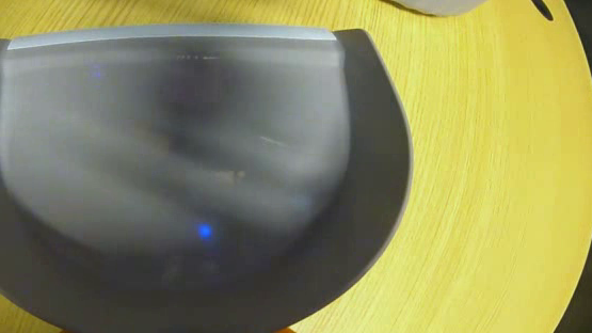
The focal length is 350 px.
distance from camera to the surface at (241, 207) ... 15 cm
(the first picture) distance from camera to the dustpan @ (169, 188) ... 15 cm
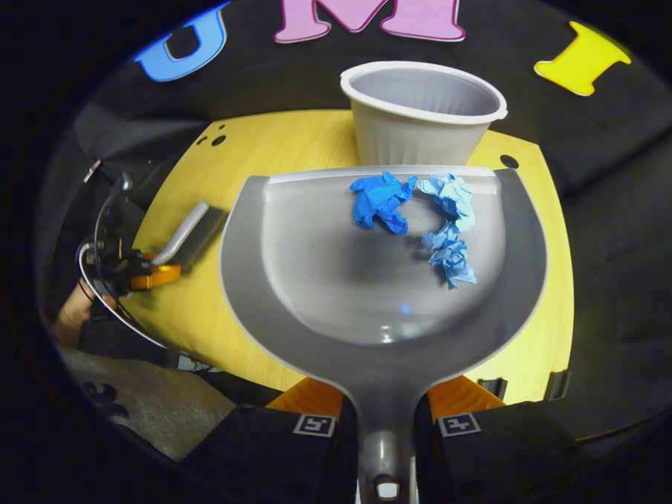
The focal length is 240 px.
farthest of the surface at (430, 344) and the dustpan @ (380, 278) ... The dustpan @ (380, 278)
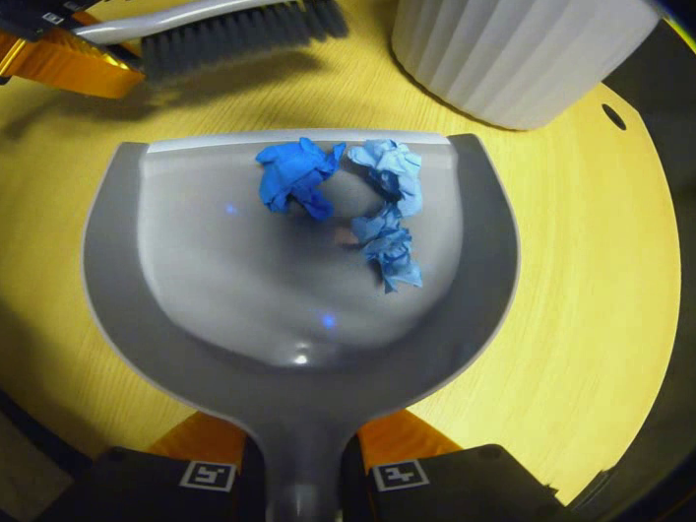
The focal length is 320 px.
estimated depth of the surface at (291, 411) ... 11 cm
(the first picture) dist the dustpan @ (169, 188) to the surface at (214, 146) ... 3 cm
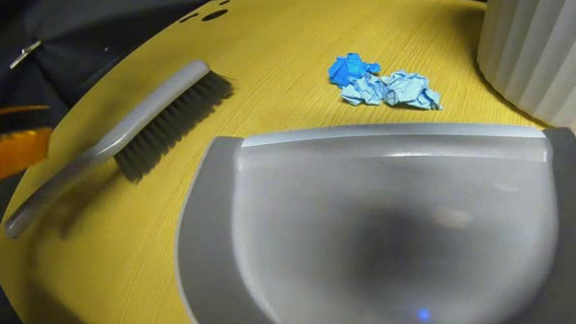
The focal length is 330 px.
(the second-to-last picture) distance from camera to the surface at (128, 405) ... 14 cm
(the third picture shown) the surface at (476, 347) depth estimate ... 12 cm
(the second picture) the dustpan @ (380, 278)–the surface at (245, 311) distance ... 9 cm
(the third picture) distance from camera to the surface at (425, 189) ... 17 cm
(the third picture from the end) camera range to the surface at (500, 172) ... 14 cm
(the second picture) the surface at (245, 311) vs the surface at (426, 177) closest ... The surface at (245, 311)
